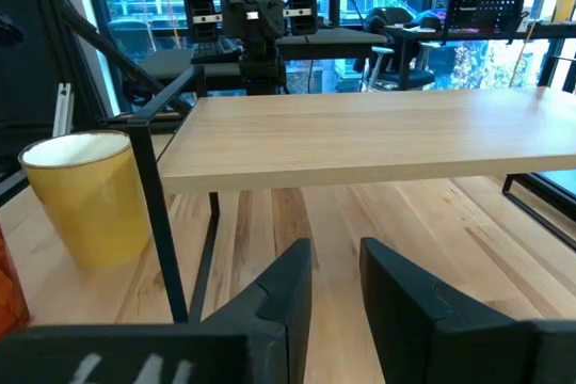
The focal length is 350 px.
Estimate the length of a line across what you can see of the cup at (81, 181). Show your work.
Real size ≈ 14.0 cm
Edge pixels: (70, 134), (103, 267)
Size in pixels = sqrt((103 - 70)^2 + (267 - 134)^2) = 137 px
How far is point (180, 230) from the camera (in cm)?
40.6
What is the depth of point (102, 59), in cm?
74.9
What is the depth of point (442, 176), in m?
0.221
